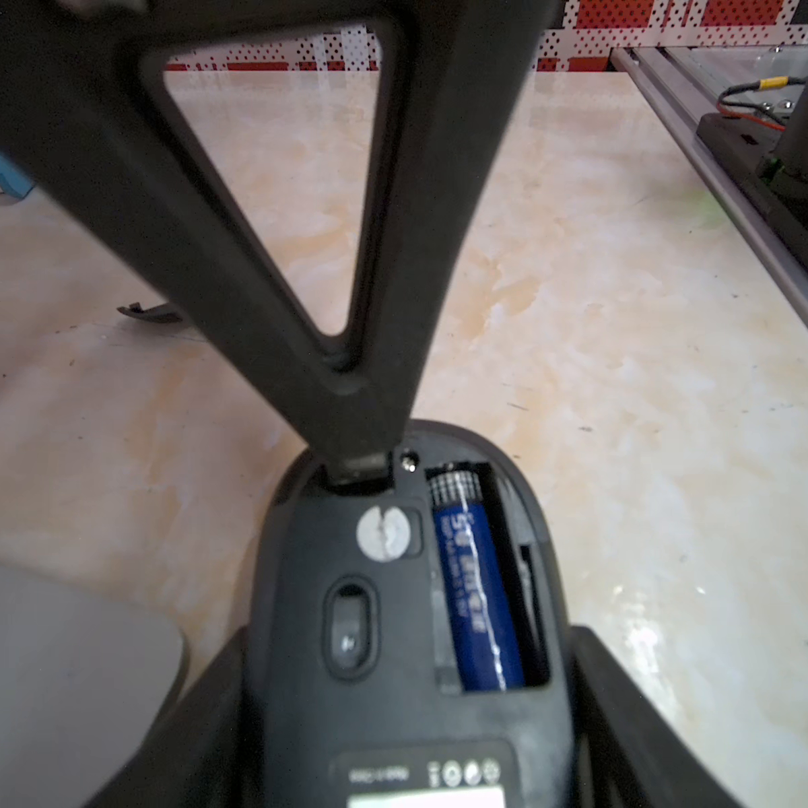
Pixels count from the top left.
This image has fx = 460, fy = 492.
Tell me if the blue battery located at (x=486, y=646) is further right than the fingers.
Yes
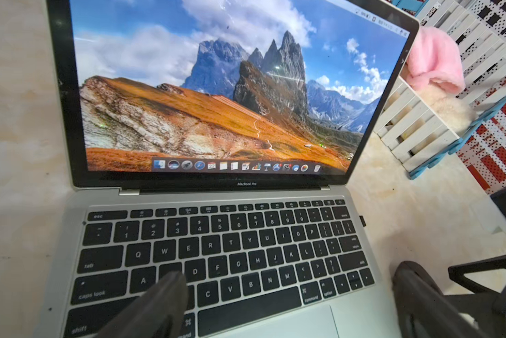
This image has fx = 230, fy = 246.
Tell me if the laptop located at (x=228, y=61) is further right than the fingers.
No
